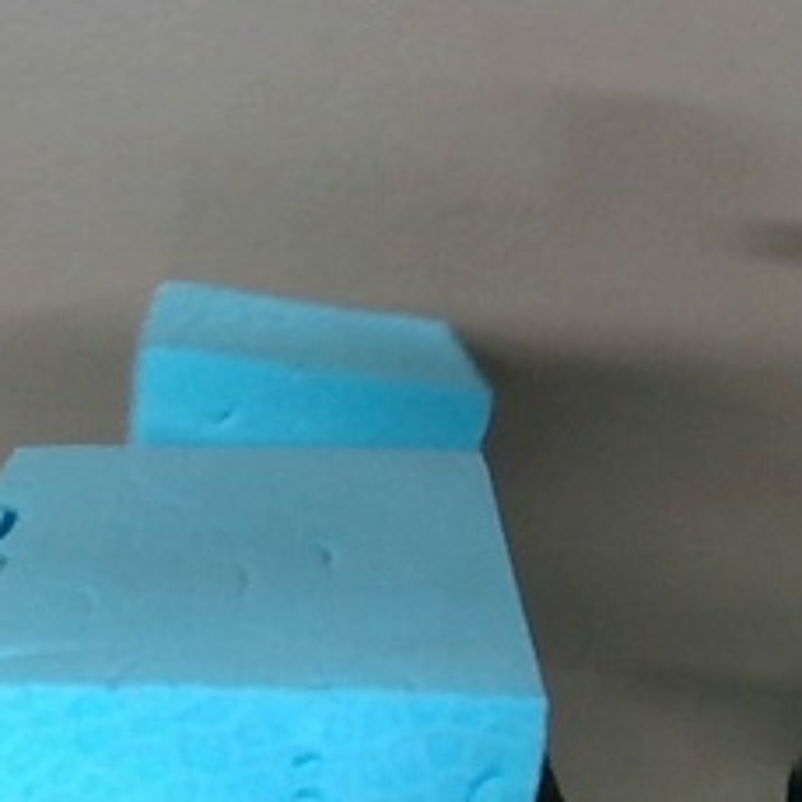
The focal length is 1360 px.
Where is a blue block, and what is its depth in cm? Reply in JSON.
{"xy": [243, 365], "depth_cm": 22.7}
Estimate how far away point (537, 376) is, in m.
0.282
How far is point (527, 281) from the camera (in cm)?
27.9
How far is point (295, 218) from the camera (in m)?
0.273
